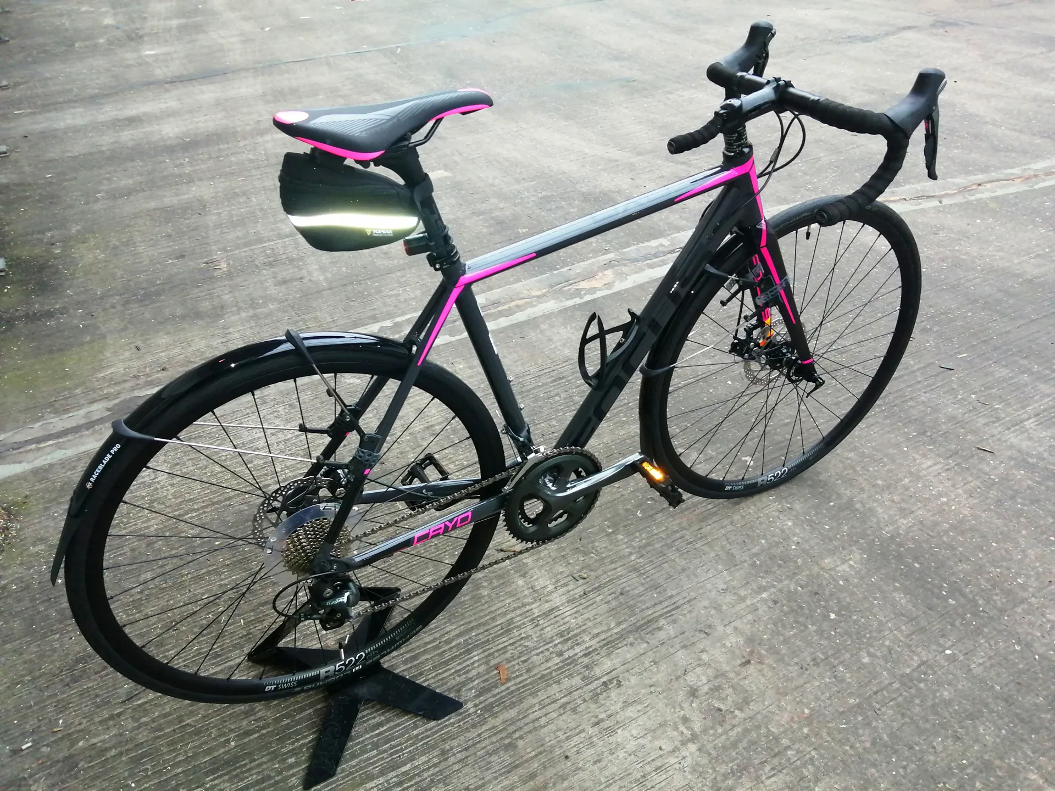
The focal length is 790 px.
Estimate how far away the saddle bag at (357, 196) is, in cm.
99.5
